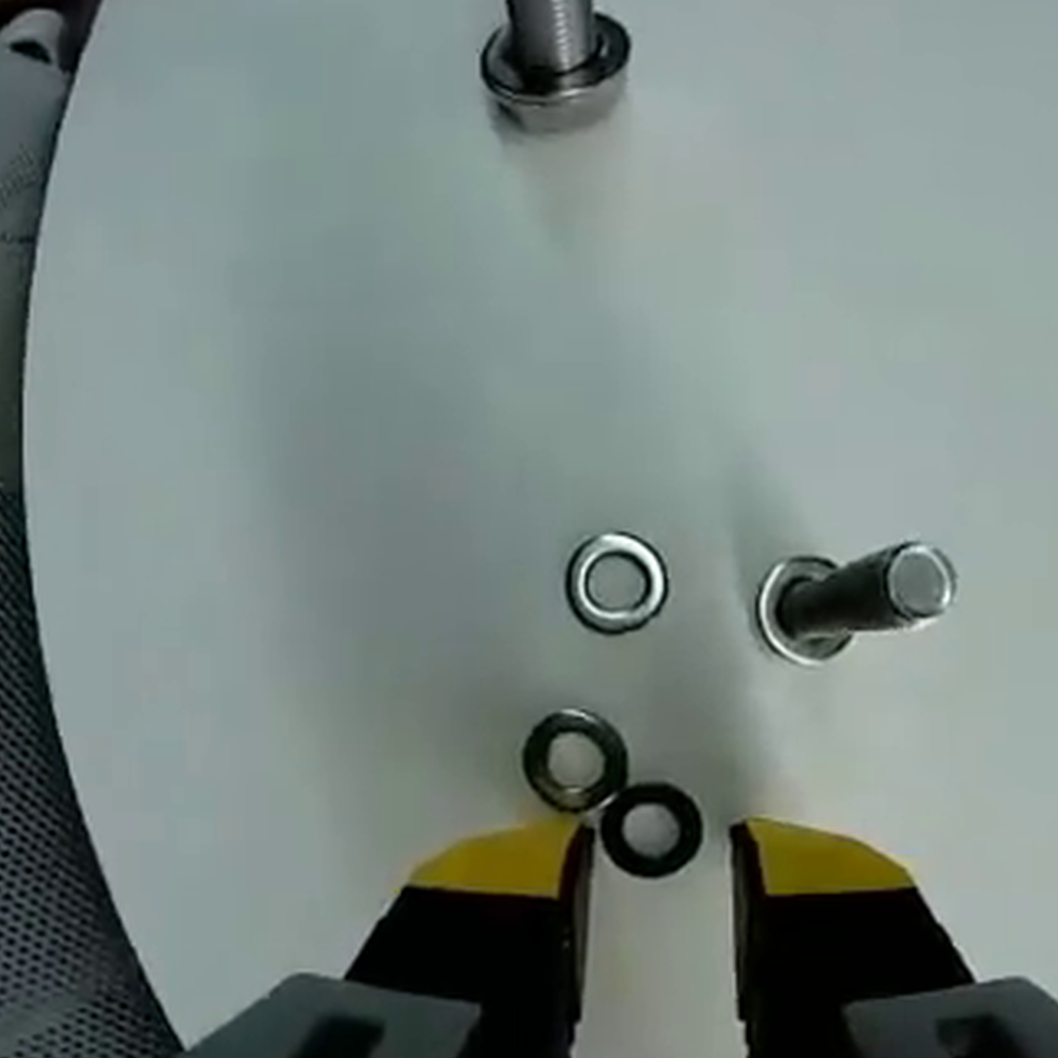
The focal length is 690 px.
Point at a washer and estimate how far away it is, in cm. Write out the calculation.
Position in the image: (609, 550)
Edge pixels: (566, 583), (668, 583)
Span in pixels = 668 - 566 = 102 px
Physical span ≈ 1.9 cm
Depth = focal length * physical span / span in pixels = 690 * 1.9 / 102 = 12.9 cm
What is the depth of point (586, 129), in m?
0.153
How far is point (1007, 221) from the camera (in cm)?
14.8
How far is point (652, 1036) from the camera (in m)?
0.116
